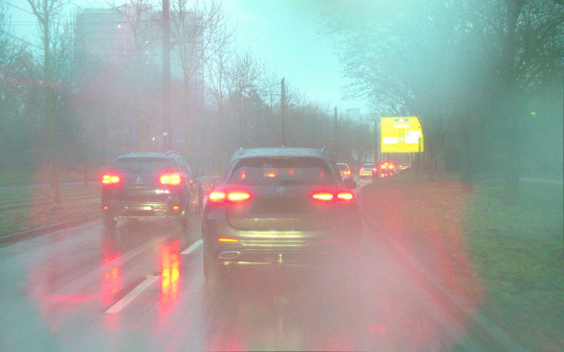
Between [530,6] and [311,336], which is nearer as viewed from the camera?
[311,336]

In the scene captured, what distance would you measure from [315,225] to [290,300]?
85 centimetres

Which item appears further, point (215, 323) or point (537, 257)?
point (537, 257)

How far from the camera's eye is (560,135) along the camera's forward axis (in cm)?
6829

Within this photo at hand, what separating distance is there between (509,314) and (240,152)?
11.8 ft

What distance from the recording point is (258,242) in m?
10.9

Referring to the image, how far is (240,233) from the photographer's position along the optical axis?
10.8 meters

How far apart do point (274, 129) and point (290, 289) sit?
5.68 ft

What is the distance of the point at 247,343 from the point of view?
10766mm

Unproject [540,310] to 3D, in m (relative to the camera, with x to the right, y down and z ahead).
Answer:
(2.35, 1.24, 9.09)

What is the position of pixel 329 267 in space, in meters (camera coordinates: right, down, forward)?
(0.53, 1.02, 10.84)

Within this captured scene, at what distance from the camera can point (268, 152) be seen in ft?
35.7

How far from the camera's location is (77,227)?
21.8 metres

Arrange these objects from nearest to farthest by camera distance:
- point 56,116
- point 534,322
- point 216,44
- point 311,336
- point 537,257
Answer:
point 534,322, point 311,336, point 537,257, point 56,116, point 216,44

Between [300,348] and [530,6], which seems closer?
[300,348]

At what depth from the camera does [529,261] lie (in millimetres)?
13054

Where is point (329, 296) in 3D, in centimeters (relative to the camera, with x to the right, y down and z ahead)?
(53, 132, 1078)

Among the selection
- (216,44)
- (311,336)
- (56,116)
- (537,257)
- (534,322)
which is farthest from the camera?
(216,44)

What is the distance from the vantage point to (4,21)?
4602cm

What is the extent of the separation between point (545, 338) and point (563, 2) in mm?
11899

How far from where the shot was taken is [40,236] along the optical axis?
744 inches

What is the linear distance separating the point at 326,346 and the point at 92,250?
1088 centimetres

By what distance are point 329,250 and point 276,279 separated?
2.13ft
